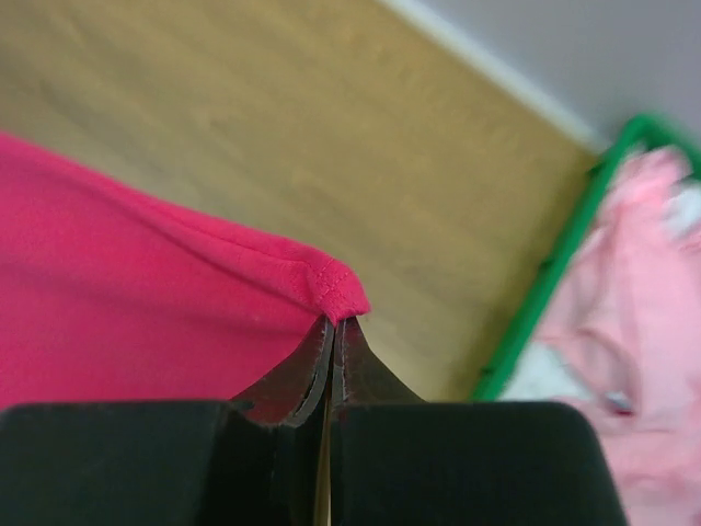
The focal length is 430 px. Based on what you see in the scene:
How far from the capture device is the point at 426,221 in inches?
17.33

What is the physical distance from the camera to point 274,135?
43.3 centimetres

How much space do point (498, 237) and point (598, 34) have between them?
21.5 cm

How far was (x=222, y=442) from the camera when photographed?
0.111 feet

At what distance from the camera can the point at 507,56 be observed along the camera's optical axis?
48.8 centimetres

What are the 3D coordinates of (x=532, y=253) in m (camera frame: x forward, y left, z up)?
(0.453, -0.189, 0.013)

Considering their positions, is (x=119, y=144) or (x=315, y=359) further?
(x=119, y=144)

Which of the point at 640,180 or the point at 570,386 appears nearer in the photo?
the point at 570,386

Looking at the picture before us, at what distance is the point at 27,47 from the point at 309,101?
271 millimetres

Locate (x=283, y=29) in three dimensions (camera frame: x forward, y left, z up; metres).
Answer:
(0.460, 0.074, 0.254)

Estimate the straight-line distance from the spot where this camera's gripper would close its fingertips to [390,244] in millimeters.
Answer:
286

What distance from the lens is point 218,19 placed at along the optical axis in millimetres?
449

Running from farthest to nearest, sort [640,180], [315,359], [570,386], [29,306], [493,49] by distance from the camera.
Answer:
[493,49] > [640,180] > [570,386] > [29,306] > [315,359]

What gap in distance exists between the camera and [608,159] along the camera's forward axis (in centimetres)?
45.7

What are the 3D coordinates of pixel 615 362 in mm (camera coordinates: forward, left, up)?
(394, -241, -88)

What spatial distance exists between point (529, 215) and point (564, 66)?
0.542ft

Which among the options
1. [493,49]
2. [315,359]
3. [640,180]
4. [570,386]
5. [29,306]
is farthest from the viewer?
[493,49]

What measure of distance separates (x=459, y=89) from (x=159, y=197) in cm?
33.8

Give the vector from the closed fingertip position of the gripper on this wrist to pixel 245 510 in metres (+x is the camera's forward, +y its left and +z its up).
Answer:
(-0.109, 0.005, -0.004)

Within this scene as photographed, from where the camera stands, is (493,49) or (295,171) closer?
(295,171)

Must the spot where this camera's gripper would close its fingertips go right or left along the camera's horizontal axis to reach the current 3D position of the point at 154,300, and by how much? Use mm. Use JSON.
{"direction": "left", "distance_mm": 157}

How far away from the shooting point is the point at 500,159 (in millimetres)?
471

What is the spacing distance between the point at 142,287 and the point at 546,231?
398mm

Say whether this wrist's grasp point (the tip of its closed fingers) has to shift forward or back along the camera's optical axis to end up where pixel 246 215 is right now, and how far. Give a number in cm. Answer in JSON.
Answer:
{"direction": "forward", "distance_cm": 26.2}

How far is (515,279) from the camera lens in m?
0.444

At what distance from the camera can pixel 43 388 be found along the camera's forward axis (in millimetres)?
333

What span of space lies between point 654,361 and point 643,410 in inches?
1.82
